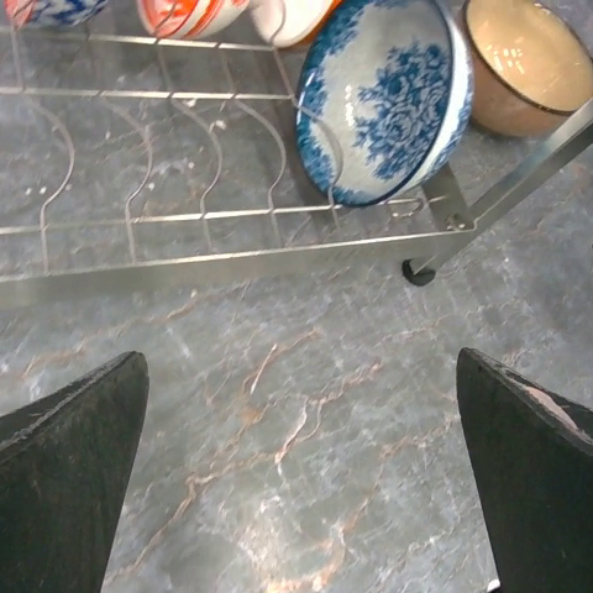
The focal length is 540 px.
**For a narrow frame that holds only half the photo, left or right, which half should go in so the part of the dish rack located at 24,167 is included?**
left

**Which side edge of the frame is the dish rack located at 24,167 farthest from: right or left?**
right

